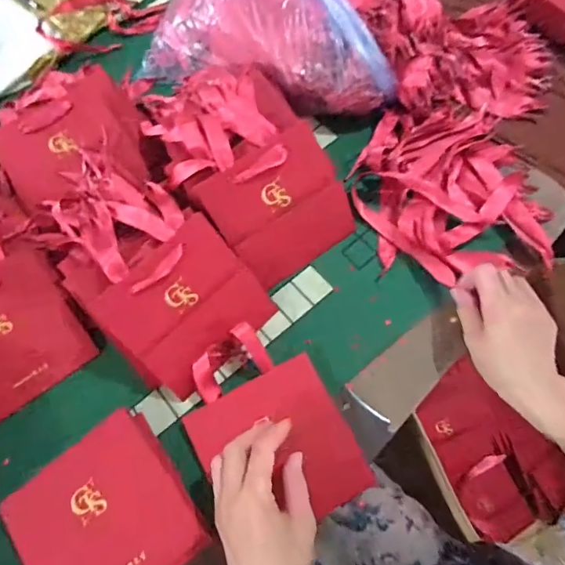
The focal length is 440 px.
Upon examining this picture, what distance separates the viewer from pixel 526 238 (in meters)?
0.49

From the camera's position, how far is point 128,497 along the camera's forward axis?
0.39 metres

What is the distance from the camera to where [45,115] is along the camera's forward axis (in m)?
0.50

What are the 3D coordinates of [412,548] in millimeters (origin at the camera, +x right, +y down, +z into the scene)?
(142, 292, 491)

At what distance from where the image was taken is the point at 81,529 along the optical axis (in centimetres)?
38.1

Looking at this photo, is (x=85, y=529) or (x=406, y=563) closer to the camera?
(x=85, y=529)

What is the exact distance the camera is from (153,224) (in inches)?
16.61

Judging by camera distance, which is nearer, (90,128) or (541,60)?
(90,128)

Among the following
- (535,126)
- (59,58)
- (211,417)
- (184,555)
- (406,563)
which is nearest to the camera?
(184,555)

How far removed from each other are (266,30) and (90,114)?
0.755 ft

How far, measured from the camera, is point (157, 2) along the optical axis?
687 millimetres

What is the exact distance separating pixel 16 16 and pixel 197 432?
0.68 meters

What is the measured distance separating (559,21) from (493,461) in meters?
0.70

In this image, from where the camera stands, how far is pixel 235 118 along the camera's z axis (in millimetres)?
467

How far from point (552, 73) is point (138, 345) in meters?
0.62

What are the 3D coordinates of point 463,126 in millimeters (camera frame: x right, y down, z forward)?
(227, -197, 563)

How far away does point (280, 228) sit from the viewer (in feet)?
1.55

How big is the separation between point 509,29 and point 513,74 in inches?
2.70

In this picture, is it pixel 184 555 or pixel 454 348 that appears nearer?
pixel 184 555

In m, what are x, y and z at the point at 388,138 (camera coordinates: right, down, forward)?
(0.132, -0.181, 0.556)

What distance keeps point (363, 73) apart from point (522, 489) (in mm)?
758

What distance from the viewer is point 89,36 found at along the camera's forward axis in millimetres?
655

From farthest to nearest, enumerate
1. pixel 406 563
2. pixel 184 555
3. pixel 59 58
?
pixel 59 58 → pixel 406 563 → pixel 184 555
